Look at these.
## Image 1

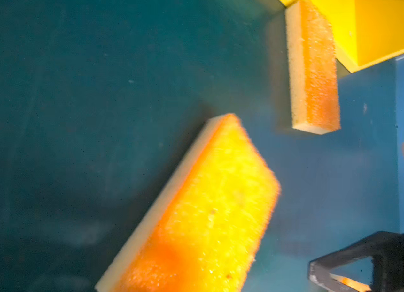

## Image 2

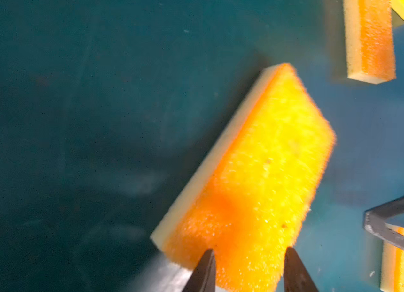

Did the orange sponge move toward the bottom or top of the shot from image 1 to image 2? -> top
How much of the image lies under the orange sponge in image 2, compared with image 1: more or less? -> more
